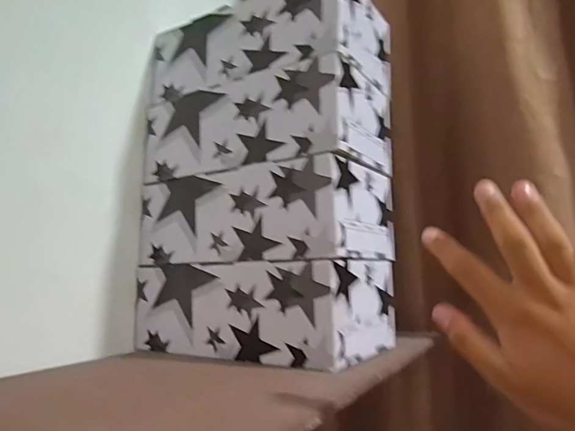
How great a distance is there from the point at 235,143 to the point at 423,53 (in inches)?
12.90

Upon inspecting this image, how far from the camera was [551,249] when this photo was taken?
26.6 centimetres

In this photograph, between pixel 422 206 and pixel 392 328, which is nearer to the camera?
pixel 392 328

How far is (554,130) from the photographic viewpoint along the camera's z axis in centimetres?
51.9

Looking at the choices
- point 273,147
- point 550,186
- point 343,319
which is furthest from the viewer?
point 550,186

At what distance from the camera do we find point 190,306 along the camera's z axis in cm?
50.3

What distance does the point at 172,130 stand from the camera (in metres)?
0.553

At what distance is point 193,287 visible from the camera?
502 mm

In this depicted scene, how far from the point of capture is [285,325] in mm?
435

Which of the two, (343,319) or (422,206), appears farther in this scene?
(422,206)

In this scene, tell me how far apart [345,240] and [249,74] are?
215 millimetres

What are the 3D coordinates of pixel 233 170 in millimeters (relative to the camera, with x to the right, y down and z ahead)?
(-59, -49, 492)

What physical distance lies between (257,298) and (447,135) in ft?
1.179

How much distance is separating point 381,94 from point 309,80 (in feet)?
0.390

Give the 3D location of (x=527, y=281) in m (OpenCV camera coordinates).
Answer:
(0.141, 0.038, 0.266)

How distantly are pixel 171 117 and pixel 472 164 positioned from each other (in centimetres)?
39.8

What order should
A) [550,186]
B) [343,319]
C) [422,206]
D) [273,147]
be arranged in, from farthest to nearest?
1. [422,206]
2. [550,186]
3. [273,147]
4. [343,319]

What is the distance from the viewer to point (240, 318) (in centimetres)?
46.5

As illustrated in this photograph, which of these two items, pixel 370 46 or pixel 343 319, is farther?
pixel 370 46

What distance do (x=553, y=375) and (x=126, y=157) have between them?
48.2cm

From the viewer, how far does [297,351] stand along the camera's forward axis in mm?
425

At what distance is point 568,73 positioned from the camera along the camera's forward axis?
0.535 metres

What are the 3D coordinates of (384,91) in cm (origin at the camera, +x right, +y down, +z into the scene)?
(11.7, -14.8, 54.4)
